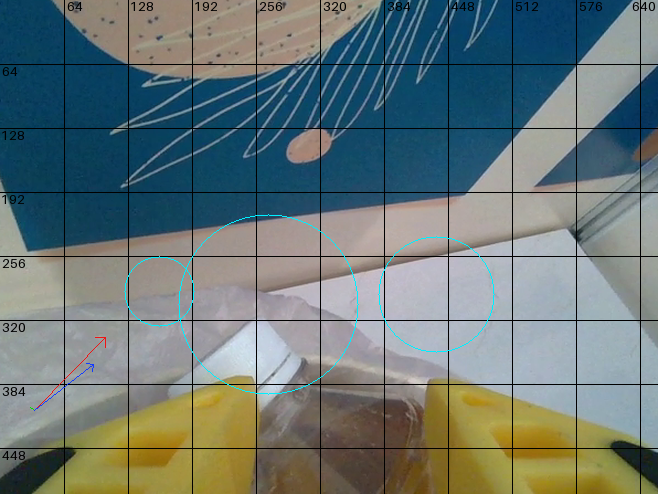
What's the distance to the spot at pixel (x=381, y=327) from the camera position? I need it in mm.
507mm.
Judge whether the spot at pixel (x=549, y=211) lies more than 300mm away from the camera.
Yes.
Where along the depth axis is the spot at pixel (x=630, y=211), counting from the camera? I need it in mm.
712mm.
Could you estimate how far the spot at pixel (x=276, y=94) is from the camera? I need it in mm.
266mm.
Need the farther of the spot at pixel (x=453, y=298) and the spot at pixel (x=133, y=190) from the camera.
The spot at pixel (x=453, y=298).
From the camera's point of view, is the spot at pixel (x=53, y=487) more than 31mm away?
Yes.
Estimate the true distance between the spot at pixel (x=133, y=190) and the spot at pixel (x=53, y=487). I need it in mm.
260mm.
